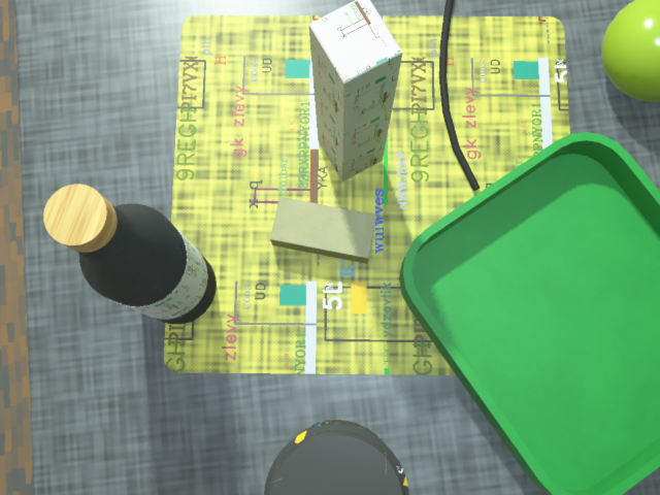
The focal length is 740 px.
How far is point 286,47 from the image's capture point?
0.617 m

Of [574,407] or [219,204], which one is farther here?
[219,204]

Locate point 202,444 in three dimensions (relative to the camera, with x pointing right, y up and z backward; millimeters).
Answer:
(-95, -148, -555)

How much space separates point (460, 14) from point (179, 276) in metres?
0.336

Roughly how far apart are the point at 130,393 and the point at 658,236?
0.425 metres

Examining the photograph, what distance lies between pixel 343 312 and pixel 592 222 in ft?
0.681

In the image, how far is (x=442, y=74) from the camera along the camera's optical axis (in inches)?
23.79

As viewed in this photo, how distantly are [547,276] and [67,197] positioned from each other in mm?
369

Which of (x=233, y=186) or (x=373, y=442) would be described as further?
(x=233, y=186)

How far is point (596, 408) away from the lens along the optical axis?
1.817 feet

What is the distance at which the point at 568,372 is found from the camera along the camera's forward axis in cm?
55.9

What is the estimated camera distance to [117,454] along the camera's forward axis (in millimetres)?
554

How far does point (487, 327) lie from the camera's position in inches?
22.31

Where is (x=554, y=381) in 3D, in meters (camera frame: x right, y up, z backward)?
(0.169, -0.100, -0.558)

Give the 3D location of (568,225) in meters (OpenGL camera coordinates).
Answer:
(0.187, 0.017, -0.582)

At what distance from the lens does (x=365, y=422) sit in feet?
1.828

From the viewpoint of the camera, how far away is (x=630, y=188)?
0.575m

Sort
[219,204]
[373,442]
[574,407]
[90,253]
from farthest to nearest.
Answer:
[219,204] > [574,407] > [373,442] > [90,253]

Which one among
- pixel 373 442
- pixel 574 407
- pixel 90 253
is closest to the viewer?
pixel 90 253

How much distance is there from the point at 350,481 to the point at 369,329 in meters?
0.157

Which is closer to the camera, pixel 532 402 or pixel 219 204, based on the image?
pixel 532 402

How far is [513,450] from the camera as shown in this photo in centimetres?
53.5

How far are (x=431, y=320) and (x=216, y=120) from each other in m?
0.238
